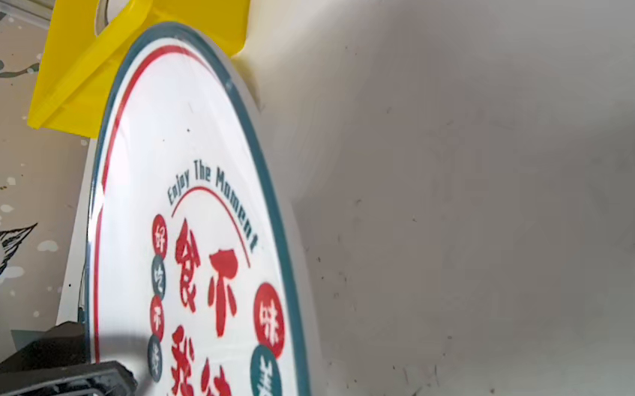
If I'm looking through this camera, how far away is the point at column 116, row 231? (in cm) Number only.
23.7

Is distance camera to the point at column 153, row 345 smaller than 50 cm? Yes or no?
Yes

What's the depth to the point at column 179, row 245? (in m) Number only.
0.190

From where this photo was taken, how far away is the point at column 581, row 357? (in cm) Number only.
17.7

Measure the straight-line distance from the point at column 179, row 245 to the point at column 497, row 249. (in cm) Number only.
12.7

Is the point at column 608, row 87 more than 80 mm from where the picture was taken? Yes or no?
Yes

